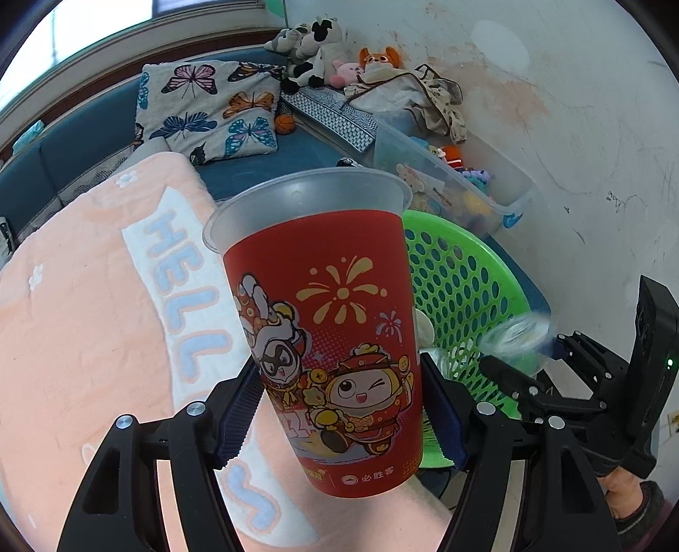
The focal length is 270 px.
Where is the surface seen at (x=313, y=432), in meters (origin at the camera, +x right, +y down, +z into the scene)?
(-0.009, 0.051, 0.077)

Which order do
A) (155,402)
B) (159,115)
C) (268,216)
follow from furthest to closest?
(159,115)
(155,402)
(268,216)

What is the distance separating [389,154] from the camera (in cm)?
65.6

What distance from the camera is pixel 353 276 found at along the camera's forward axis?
7.6 cm

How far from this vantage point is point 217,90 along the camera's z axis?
0.727m

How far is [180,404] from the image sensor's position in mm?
165

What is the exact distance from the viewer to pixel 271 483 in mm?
145

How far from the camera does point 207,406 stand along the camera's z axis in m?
0.071

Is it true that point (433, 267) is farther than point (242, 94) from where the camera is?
No

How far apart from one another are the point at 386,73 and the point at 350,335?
3.093 feet

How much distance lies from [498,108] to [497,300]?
25.35 inches

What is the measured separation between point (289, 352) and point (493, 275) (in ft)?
0.978

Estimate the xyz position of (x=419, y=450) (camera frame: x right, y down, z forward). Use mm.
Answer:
(32, 69, 86)

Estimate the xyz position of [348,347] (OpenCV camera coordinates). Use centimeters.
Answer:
(0.3, 2.1, 7.6)

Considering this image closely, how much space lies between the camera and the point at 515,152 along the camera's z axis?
590 millimetres

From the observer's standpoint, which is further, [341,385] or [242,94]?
[242,94]

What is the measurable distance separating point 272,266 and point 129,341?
21.2 cm

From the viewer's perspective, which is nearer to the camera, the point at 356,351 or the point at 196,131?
the point at 356,351

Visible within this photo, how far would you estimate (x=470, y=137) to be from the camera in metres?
0.682

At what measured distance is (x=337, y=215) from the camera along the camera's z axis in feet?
0.241

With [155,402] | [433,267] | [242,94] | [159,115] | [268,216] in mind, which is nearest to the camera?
[268,216]

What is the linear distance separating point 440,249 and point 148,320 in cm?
33.7

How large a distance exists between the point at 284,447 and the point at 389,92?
0.932 m
